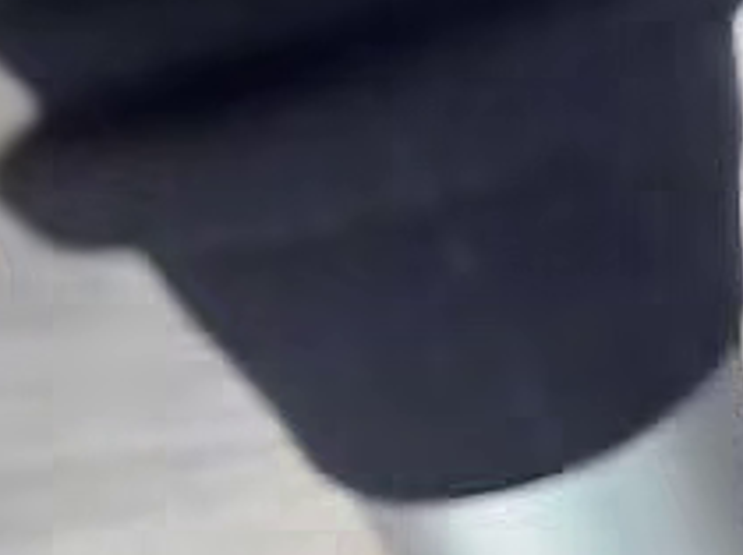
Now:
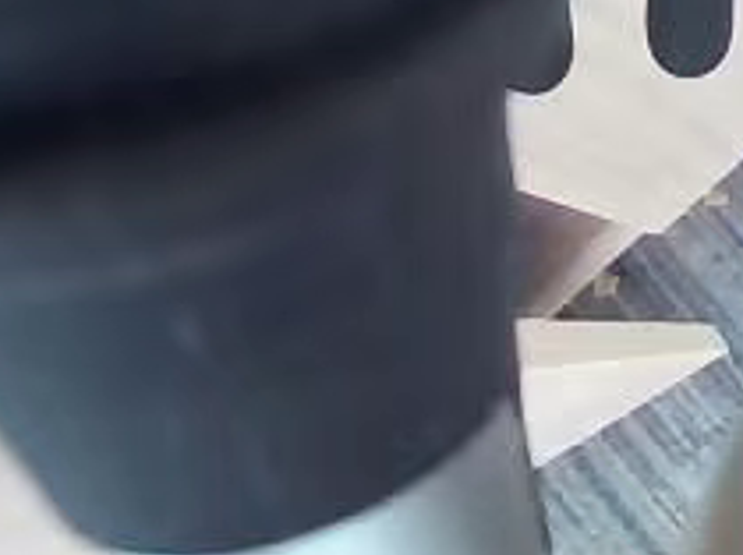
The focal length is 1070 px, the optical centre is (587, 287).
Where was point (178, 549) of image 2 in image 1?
on the gripper
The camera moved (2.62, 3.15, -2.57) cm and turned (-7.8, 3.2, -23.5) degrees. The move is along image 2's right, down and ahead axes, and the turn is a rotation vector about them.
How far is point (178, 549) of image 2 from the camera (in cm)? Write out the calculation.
Same point in image 1: it moves with the camera, so can't triangulate
Estimated depth: about 5.7 cm
